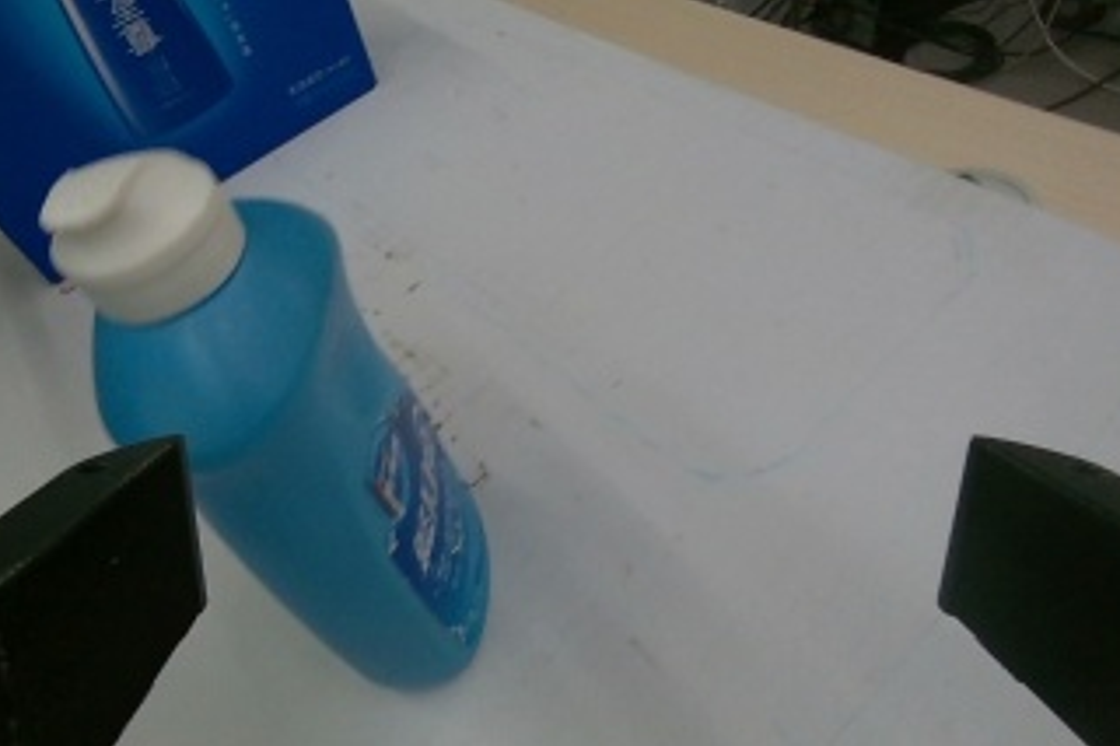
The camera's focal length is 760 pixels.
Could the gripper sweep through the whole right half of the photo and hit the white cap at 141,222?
no
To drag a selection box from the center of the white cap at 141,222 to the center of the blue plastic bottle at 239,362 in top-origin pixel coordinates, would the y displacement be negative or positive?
positive
